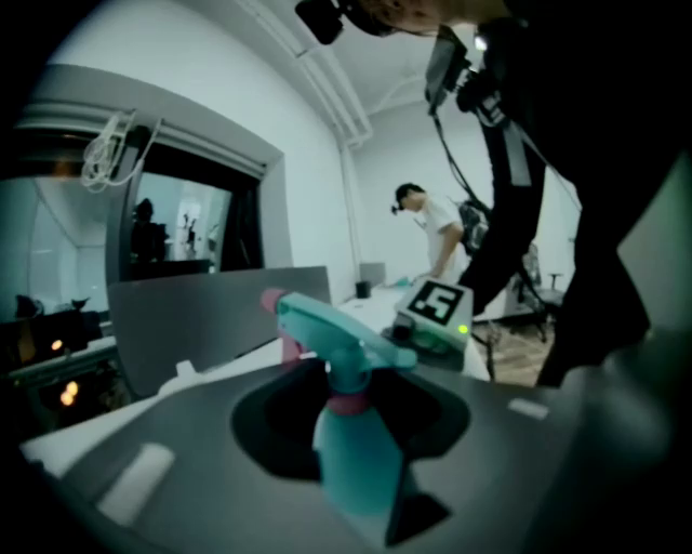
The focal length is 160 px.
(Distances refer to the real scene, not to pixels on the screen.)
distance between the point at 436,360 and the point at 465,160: 232.7 centimetres
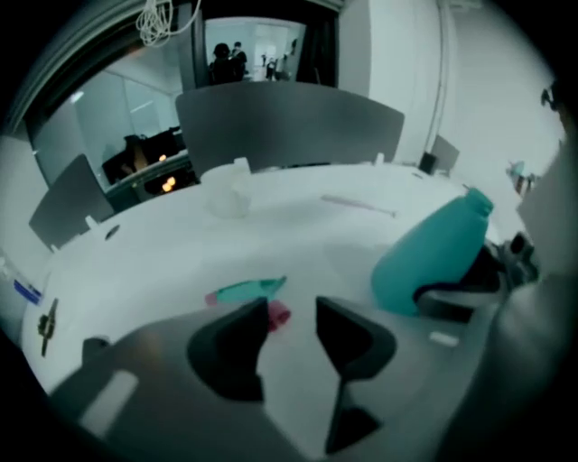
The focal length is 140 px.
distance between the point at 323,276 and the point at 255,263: 8.8 centimetres
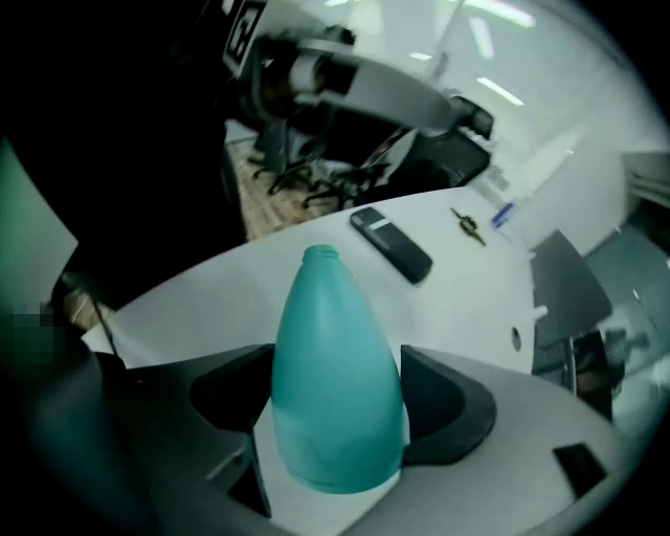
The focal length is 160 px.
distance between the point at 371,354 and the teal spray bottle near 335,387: 2.0 centimetres
